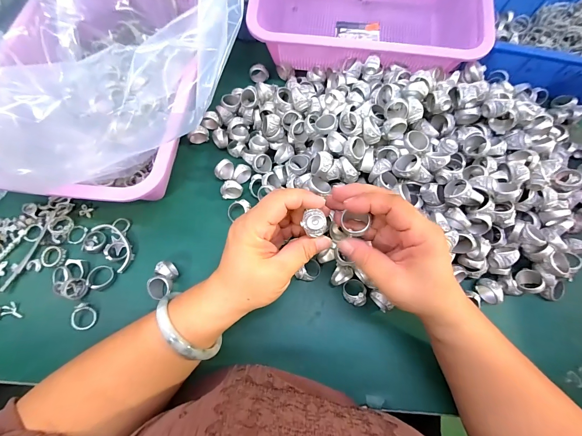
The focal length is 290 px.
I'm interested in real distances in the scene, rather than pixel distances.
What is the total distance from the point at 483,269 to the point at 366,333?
0.14m

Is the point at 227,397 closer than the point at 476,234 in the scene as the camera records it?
Yes

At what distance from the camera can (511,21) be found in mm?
434

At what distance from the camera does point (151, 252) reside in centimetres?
33.3

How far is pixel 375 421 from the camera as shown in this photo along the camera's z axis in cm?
22.9

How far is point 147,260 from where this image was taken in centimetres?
33.0

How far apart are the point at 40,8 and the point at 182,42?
0.799 ft

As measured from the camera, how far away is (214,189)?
0.36 m

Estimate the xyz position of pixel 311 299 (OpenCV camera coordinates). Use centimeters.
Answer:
(2.2, 9.1, 32.2)

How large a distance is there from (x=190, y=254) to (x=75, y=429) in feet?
0.57

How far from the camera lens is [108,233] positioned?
334mm

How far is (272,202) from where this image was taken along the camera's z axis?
0.729ft

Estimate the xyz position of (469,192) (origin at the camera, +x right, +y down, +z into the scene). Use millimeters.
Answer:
(174, -25, 281)

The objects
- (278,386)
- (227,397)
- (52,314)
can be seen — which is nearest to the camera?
(227,397)

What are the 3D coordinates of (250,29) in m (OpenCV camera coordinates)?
(-0.051, -0.237, 0.361)

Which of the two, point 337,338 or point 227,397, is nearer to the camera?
point 227,397

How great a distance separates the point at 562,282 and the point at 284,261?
32.0cm

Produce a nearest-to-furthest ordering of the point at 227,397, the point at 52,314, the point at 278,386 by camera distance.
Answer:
the point at 227,397, the point at 278,386, the point at 52,314

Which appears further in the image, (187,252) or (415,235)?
(187,252)

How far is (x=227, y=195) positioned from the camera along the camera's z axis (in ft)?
1.14

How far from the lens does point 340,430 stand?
0.21 metres

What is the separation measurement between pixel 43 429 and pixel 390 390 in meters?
0.29

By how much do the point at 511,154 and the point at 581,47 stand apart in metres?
0.23
